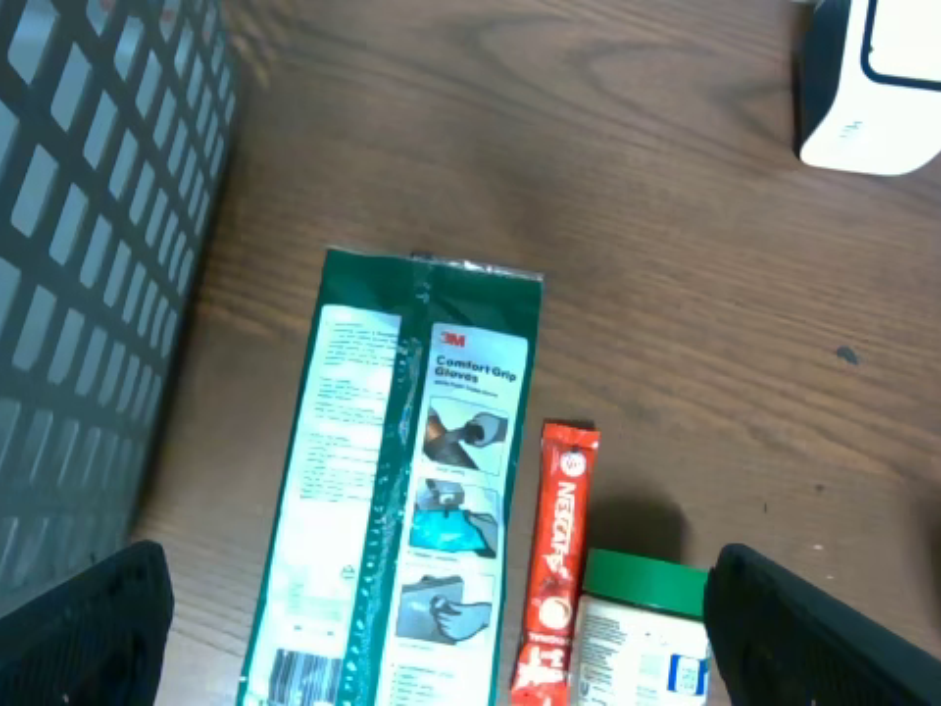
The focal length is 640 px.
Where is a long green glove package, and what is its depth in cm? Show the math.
Position in the image: (375, 634)
Edges: (284, 475), (508, 501)
Size in pixels = √((508 − 284)² + (501 − 475)²) = 226 px
Physical size ≈ 12.9 cm
Depth = focal length × physical size / size in pixels = 640 × 12.9 / 226 = 36.5 cm
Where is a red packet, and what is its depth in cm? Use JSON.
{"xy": [571, 442], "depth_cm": 38.2}
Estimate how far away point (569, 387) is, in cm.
39.6
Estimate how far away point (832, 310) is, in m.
0.420
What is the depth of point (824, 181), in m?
0.445
